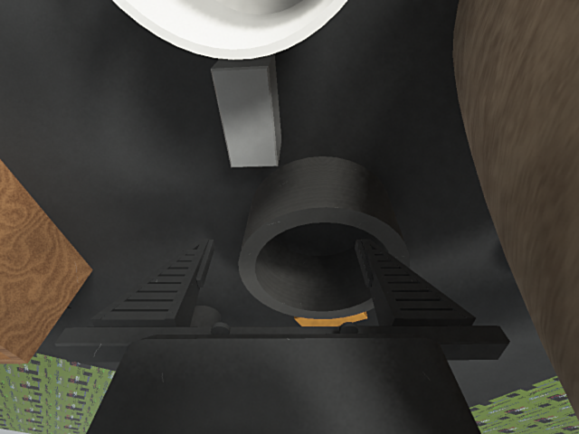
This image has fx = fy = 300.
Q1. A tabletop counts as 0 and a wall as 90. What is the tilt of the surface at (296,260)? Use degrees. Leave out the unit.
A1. 90

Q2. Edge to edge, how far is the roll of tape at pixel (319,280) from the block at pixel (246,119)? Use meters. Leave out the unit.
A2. 0.015

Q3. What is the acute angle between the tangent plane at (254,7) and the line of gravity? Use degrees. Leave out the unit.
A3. 90

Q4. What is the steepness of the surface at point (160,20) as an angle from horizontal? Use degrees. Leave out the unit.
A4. 89

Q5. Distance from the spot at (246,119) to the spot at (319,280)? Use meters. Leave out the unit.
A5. 0.125

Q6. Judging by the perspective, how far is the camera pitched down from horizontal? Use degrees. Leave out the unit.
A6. 50

